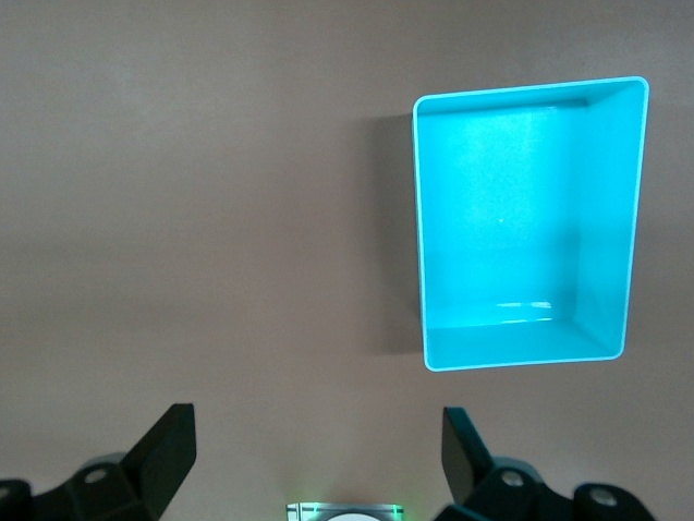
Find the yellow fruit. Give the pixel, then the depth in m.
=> Can't see any yellow fruit.
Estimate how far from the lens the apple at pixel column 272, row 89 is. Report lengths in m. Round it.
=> Apple not visible.
Camera distance of the turquoise bin at pixel column 521, row 347? Report lengths in m. Round it.
=> 0.54 m.
Pick the farther one: pixel column 573, row 499 or pixel column 330, row 71.
=> Pixel column 330, row 71.
